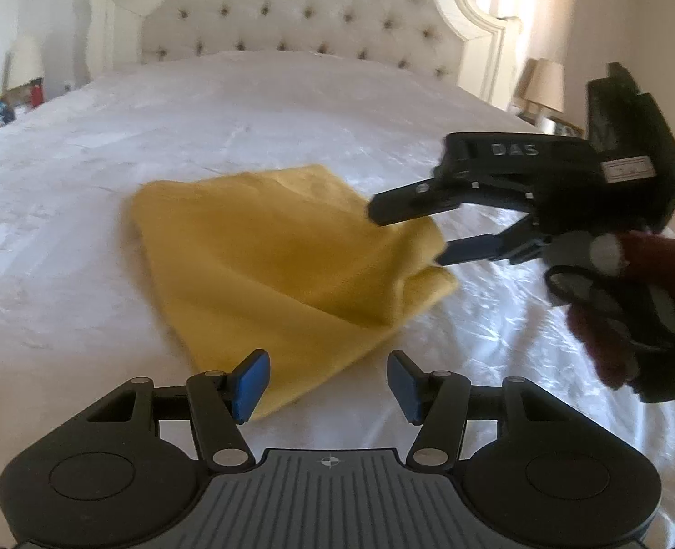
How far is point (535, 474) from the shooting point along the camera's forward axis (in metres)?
0.049

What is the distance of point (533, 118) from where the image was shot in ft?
3.907

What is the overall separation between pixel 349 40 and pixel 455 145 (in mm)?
1137

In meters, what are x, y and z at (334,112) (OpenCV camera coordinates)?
(-0.006, -0.344, 0.659)

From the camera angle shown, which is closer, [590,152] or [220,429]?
[220,429]

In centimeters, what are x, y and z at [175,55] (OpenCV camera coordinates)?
(-58.4, -80.0, 93.1)

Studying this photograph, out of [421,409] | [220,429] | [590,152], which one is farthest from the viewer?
[590,152]

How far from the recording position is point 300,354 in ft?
0.569

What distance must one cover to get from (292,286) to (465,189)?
0.417ft

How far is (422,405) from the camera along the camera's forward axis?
0.314ft

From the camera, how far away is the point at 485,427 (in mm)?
158

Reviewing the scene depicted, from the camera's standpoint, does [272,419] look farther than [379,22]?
No

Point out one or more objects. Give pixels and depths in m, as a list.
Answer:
- yellow cloth (265, 258): 0.234 m

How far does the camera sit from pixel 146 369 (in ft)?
0.526

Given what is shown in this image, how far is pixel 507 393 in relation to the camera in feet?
0.267

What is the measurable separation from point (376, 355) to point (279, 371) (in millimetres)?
61

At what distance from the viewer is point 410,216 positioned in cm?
17.6

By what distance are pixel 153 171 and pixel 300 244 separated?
0.236 metres
